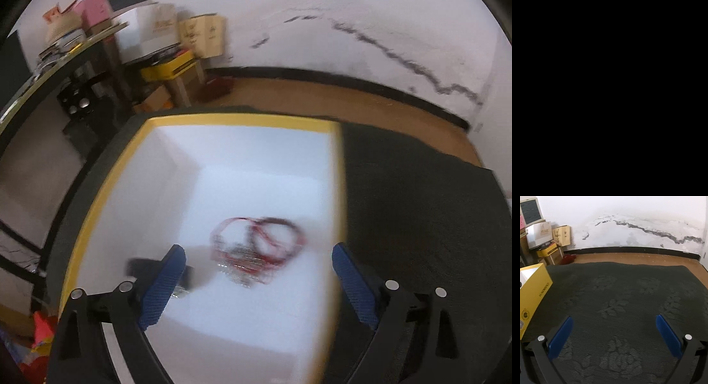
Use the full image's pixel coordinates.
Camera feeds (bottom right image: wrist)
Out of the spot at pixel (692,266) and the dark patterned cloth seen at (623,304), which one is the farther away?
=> spot at pixel (692,266)
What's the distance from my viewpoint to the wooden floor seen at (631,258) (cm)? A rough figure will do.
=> 141
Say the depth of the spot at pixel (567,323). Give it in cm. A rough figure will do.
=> 10
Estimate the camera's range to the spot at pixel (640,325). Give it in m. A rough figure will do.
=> 0.24
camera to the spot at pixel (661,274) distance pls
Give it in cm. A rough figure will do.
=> 39
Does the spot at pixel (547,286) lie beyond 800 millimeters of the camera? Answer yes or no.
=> no
